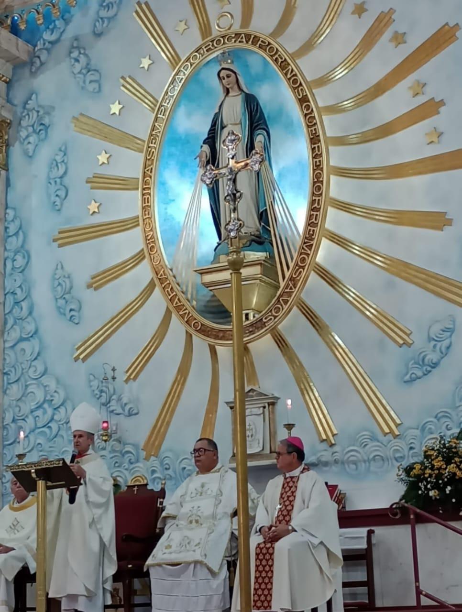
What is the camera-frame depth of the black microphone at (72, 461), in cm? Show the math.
Edge pixels: (74, 451), (72, 504)
True size across the view ≈ 36.4 cm
Size in the image = sqrt((74 - 72)^2 + (504 - 451)^2) = 53 px
Focal length ≈ 1000 px
Depth = focal length * true size / size in the image = 1000 * 36.4 / 53 = 686.8 cm
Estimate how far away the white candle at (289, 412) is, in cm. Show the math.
Edge pixels: (288, 398), (288, 423)
True size across the view ≈ 19.8 cm
Size in the image = 423 - 398 = 25 px
Depth = focal length * true size / size in the image = 1000 * 19.8 / 25 = 792.0 cm
